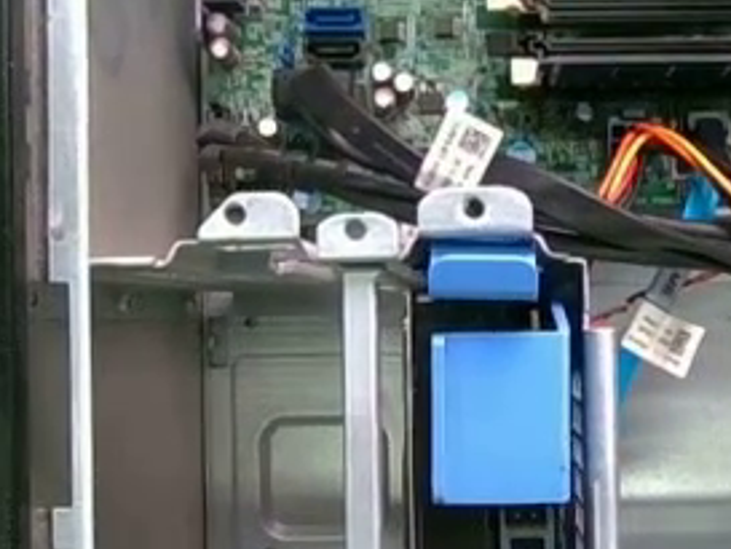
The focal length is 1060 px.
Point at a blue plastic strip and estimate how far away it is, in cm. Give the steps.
Pixel: (496, 274)
Edge pixels: (429, 270), (536, 274)
Span in pixels = √((536 - 429)² + (274 - 270)²) = 107 px
True span ≈ 1.6 cm
Distance from the camera = focal length · true span / span in pixels = 1060 · 1.6 / 107 = 15.9 cm
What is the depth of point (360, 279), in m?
0.164
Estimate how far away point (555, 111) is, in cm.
30.0
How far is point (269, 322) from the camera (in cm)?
31.4
